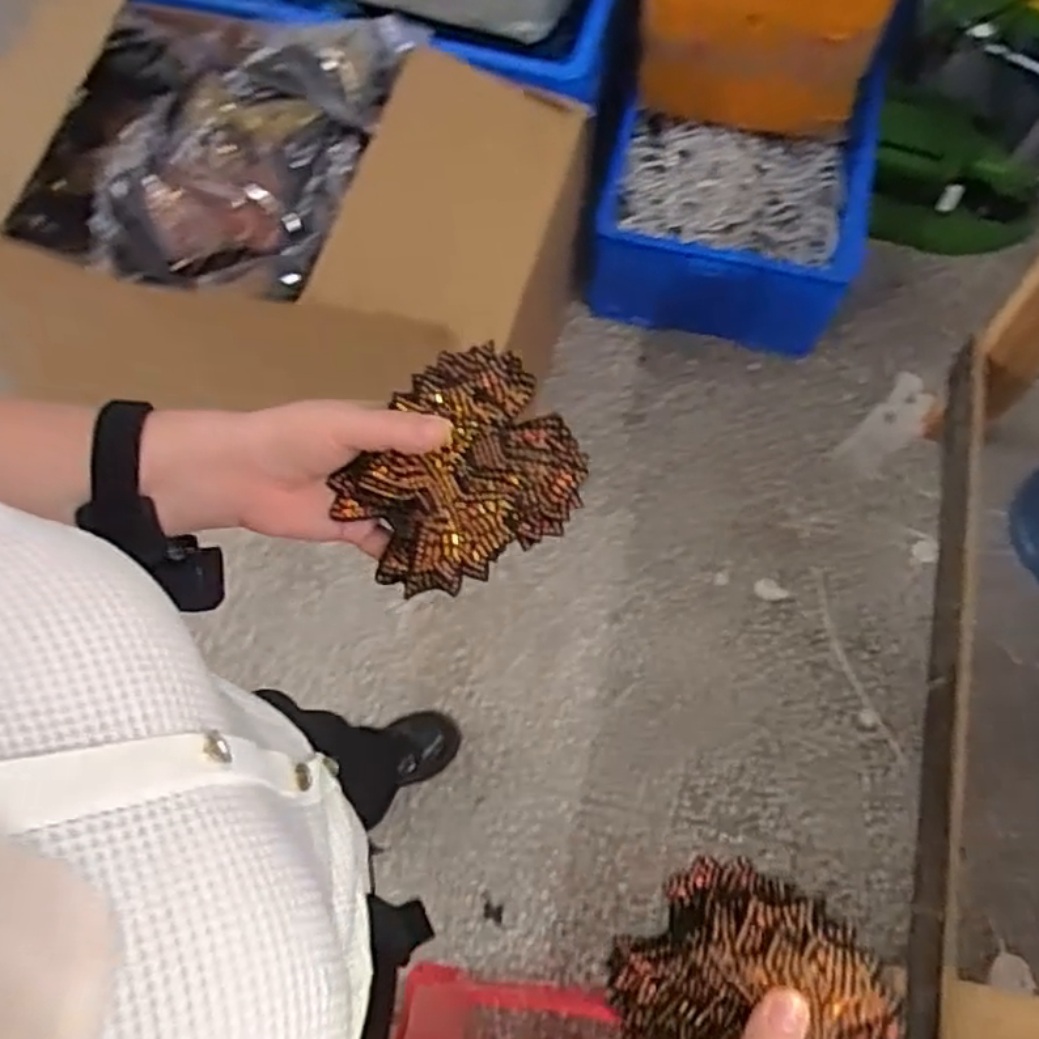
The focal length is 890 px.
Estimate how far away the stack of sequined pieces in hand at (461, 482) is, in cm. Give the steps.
Edge pixels: (332, 518), (534, 376)
Actual size ≈ 12.2 cm
Size in pixels = sqrt((534 - 332)^2 + (518 - 376)^2) = 247 px
Depth = focal length * actual size / size in pixels = 890 * 12.2 / 247 = 44.0 cm
